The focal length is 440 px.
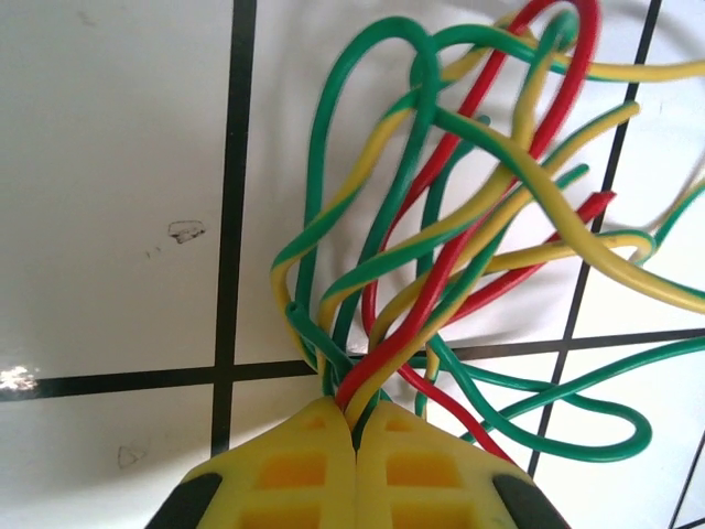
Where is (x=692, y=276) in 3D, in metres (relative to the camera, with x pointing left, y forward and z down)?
(-0.116, 0.147, 0.003)

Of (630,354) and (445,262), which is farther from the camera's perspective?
(630,354)

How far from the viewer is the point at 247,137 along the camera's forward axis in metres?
0.080

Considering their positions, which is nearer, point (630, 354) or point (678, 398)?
point (630, 354)

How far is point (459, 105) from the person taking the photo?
94 mm

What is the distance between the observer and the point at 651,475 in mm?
175

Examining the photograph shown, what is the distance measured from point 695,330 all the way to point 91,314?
189 mm

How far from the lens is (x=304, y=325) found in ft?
0.277

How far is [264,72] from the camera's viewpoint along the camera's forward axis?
7.8cm

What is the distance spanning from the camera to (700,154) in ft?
0.428

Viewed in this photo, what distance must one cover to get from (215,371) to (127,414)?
1.8 centimetres

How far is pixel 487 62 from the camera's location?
0.287ft

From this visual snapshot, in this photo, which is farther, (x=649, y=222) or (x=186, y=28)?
(x=649, y=222)

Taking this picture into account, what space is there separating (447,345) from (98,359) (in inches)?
3.10

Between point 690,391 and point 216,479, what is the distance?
18.5 centimetres

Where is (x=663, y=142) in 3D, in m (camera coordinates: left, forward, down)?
(-0.089, 0.123, -0.035)

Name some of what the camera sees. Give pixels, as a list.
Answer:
- cables (435, 289)

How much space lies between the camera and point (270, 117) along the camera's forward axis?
8.0cm
